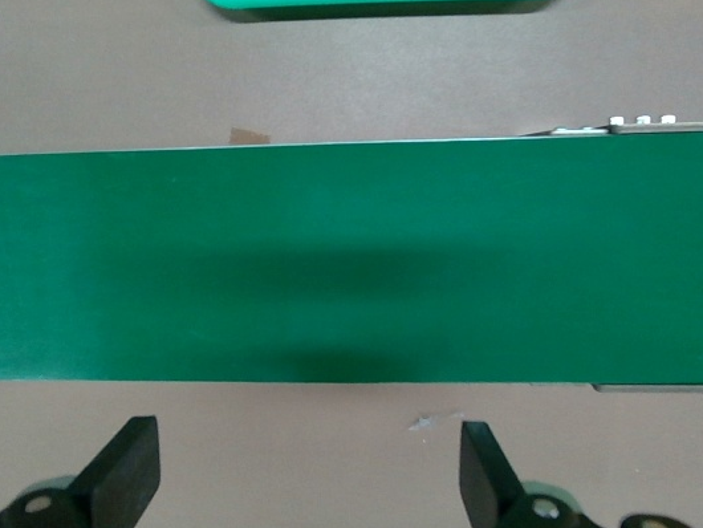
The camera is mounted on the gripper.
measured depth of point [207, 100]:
366 mm
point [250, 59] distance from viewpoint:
358 mm
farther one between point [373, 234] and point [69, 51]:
Point [69, 51]
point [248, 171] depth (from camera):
304 mm
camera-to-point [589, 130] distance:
288 mm
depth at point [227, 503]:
436 mm
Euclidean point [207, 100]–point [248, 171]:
98 mm
